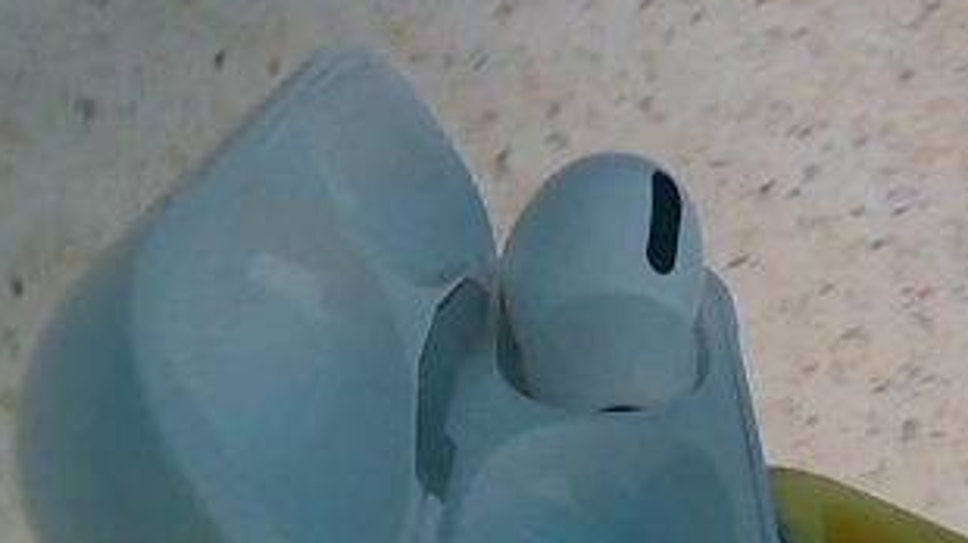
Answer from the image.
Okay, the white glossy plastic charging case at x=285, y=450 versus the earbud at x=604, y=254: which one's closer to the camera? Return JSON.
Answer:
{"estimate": "white glossy plastic charging case"}
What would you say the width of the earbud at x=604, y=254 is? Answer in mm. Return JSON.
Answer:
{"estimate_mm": 15}
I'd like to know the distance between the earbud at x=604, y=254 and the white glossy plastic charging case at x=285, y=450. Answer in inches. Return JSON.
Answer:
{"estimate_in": 1}
